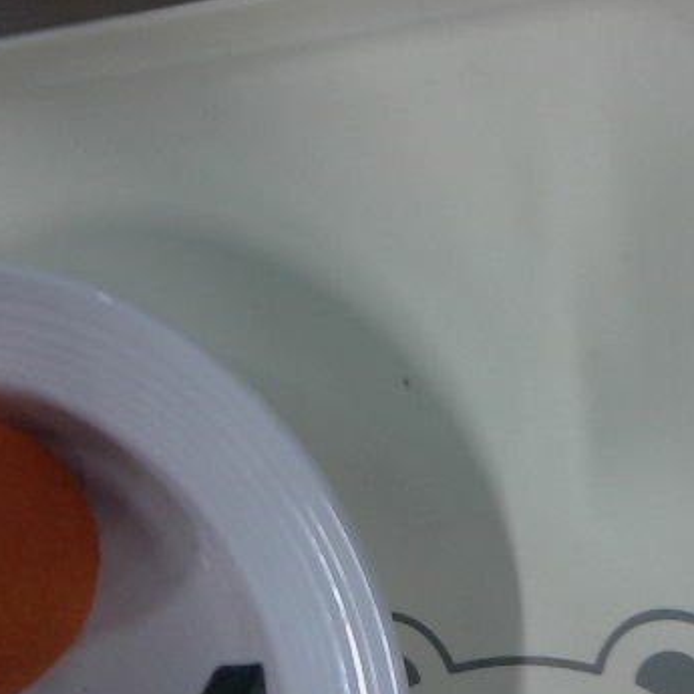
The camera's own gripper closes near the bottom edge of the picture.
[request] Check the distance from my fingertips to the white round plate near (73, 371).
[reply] 129 millimeters
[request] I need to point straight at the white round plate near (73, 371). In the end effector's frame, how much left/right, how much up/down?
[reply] left 105 millimeters, up 48 millimeters
